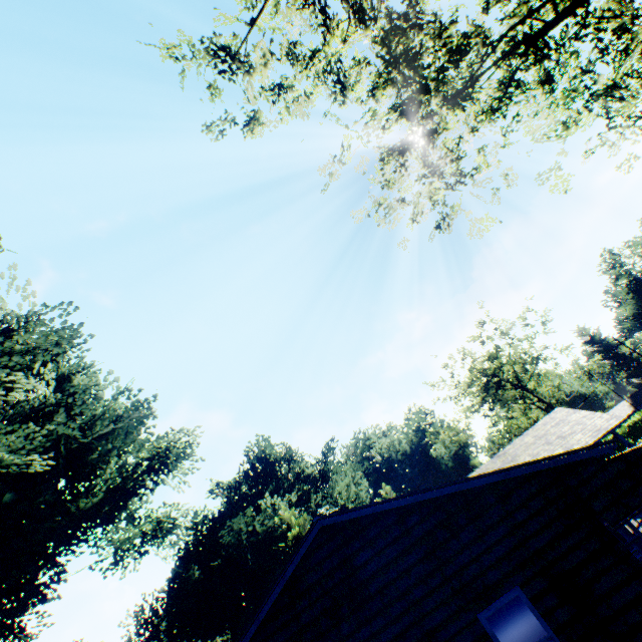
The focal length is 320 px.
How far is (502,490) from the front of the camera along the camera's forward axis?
23.9ft

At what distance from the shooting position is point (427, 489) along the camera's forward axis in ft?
24.1

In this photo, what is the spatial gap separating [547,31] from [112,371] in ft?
115

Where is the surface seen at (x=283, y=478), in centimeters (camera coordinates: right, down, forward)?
(-590, 2479, 5038)

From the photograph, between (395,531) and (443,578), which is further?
(395,531)

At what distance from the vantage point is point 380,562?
7.61 meters

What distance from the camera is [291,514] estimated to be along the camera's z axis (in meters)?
34.8

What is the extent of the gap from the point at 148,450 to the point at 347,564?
26727mm

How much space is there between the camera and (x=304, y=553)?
26.0 feet

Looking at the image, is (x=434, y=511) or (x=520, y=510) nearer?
(x=520, y=510)

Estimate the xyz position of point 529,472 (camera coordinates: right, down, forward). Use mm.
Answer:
(4417, 3225, 6812)

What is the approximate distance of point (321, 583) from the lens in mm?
7914

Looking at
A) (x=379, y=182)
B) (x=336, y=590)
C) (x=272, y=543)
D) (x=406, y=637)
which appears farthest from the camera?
(x=272, y=543)

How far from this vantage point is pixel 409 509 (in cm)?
785

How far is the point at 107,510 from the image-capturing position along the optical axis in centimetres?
2769

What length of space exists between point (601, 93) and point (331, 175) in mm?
8773

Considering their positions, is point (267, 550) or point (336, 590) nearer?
point (336, 590)

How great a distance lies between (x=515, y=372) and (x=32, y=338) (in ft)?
169

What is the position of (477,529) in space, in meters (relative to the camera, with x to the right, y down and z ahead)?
(3.49, 4.63, 7.14)

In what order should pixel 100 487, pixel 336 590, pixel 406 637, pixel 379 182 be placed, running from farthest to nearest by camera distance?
pixel 100 487, pixel 379 182, pixel 336 590, pixel 406 637

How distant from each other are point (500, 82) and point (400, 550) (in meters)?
17.0

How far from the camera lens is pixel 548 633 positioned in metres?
6.01

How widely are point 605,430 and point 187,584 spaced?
135 feet
